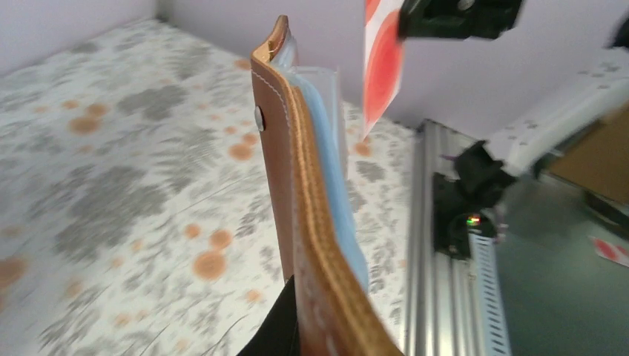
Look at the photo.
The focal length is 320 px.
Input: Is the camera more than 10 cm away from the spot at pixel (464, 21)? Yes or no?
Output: yes
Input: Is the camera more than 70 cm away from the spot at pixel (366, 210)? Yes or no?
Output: no
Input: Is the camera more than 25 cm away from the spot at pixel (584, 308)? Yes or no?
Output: yes
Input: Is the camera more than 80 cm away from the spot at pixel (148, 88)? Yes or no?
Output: no
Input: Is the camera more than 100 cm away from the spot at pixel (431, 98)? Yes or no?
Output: no
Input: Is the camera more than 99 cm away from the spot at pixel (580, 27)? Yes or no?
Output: no
